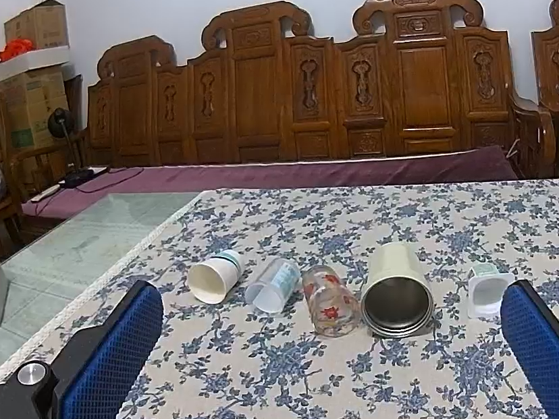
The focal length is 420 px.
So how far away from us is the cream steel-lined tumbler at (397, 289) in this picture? 51.0 centimeters.
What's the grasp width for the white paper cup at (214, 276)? 6.4 centimeters.
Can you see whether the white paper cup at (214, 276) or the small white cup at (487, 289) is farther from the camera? The white paper cup.
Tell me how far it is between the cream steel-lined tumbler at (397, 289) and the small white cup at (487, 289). 11.9 centimeters.
